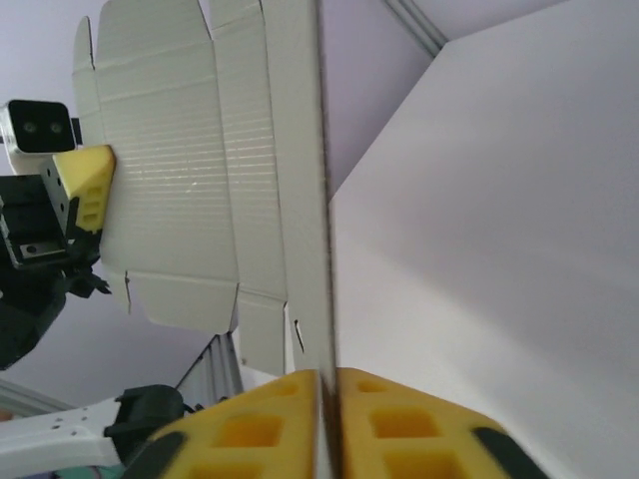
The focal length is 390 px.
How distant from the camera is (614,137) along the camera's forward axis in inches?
12.99

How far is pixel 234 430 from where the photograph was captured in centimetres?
6.8

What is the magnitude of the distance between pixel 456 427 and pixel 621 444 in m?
0.224

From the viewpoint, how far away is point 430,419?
0.067 metres

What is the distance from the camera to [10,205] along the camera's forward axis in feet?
0.768

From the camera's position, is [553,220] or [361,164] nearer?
[553,220]

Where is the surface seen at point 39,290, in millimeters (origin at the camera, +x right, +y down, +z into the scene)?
(-191, 35, 261)

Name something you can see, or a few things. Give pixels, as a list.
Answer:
- paper box (180,180)

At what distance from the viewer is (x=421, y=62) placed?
2.496ft

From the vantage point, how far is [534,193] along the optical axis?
0.365 meters

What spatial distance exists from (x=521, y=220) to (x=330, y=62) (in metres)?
0.502

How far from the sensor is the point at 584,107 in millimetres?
375

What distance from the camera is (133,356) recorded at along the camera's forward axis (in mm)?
806

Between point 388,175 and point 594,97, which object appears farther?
point 388,175

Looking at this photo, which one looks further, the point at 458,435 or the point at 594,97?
the point at 594,97

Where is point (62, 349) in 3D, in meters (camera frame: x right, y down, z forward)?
(-0.512, 0.219, 0.761)

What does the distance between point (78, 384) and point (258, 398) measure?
0.910 meters

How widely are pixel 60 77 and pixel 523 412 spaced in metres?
0.763
